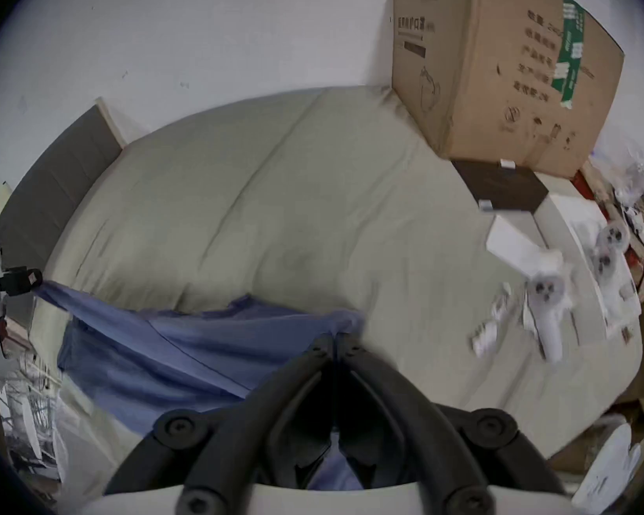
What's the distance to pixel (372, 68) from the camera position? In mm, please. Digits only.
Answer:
680
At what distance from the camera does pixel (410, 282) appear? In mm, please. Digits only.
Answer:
277
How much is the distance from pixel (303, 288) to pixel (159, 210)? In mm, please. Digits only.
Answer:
410
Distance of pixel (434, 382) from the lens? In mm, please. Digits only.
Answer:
208
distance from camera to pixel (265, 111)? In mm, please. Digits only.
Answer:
654
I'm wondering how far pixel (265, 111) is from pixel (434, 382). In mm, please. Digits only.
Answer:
857
